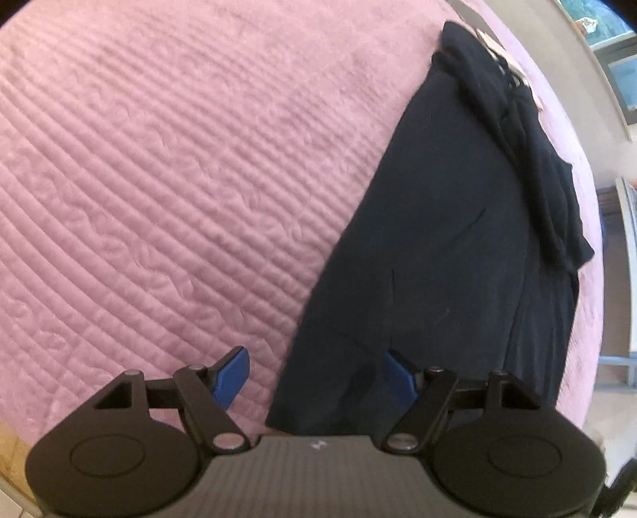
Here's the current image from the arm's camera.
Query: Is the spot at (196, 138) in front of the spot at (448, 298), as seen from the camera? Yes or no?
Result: Yes.
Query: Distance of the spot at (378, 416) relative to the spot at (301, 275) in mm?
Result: 99
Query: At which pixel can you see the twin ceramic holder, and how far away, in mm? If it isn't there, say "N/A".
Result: N/A
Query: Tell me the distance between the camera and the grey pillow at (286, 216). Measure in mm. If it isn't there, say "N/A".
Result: N/A
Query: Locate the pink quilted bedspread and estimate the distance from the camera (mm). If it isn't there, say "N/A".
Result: (179, 179), 144 mm
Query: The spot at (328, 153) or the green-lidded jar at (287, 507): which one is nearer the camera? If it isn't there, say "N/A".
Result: N/A
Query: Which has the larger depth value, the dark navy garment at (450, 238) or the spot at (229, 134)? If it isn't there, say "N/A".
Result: dark navy garment at (450, 238)
